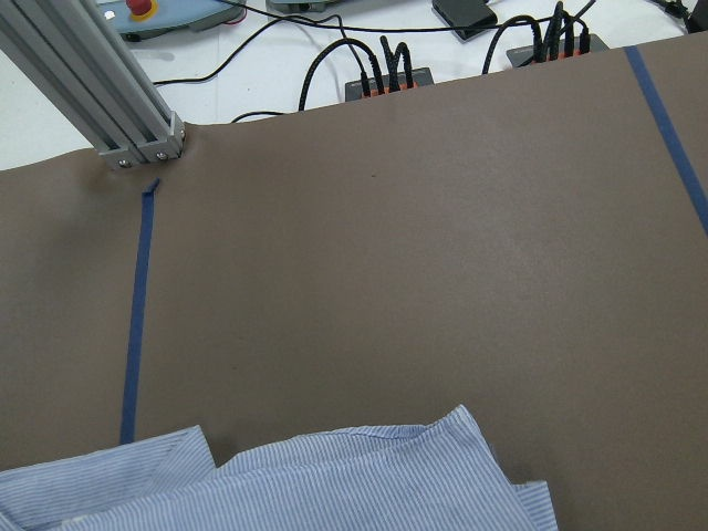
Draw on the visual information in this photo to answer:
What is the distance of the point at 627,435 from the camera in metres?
0.289

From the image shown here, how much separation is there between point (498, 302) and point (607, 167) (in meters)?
0.132

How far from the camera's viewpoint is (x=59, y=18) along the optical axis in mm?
309

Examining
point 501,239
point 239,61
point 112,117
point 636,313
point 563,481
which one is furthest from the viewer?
point 239,61

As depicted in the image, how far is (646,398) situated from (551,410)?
0.054 metres

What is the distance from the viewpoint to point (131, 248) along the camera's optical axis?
0.403m

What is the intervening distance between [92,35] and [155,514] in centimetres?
29.7

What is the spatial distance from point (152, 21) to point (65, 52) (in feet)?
1.187

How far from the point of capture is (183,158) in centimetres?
43.0

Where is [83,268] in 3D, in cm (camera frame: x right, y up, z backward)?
(-21.4, -0.4, -40.2)

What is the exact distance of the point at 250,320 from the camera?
0.359m

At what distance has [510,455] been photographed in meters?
0.295

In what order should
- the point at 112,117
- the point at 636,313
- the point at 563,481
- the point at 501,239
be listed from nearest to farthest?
the point at 563,481, the point at 636,313, the point at 501,239, the point at 112,117

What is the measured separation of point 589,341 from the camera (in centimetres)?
31.5

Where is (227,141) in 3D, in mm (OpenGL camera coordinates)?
(-109, 104, -434)

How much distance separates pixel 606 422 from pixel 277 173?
29.0cm

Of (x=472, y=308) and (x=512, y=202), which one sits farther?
(x=512, y=202)

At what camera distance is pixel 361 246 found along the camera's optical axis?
0.371m

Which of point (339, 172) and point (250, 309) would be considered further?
point (339, 172)

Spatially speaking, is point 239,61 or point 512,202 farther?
point 239,61

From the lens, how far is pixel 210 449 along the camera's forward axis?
32.5 centimetres

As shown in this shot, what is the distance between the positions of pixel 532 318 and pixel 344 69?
0.394m

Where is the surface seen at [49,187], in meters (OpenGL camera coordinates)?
(-0.267, 0.067, -0.445)
